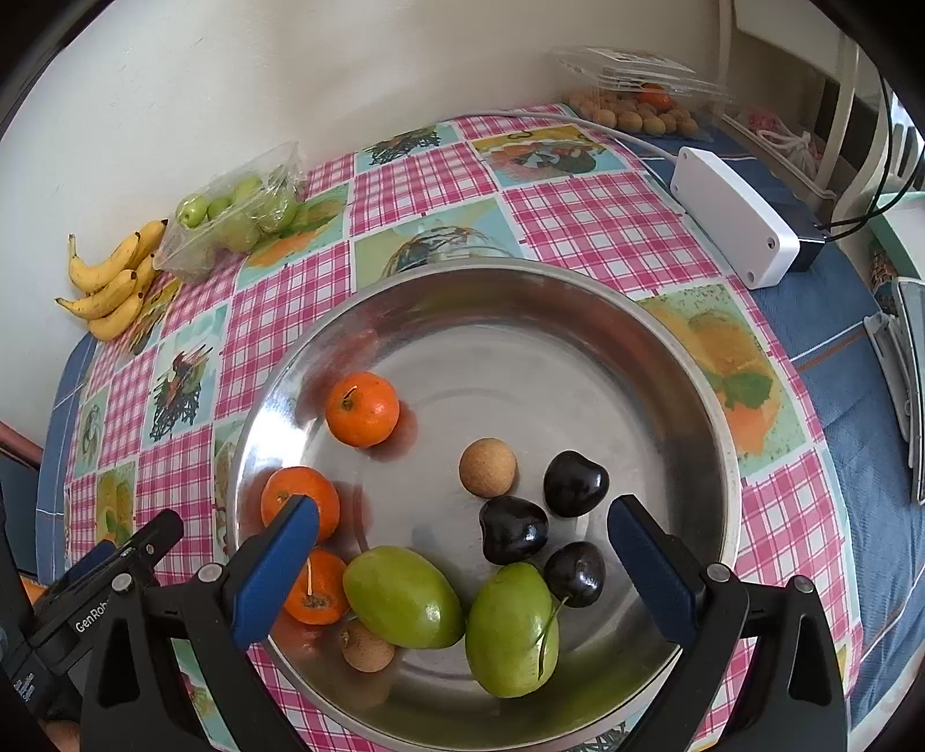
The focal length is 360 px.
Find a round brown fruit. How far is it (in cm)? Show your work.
Position in the image: (486, 463)
Opposite edges: (487, 438), (487, 498)
Size in pixels = 498 − 438 = 60 px
Physical size ≈ 2.6 cm
Distance from the camera = focal length × physical size ÷ size in pixels = 360 × 2.6 ÷ 60 = 15.6 cm
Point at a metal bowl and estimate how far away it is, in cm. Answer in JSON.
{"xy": [525, 353], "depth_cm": 18.1}
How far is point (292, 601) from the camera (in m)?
0.125
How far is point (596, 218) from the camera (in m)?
0.216
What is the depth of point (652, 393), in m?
0.147
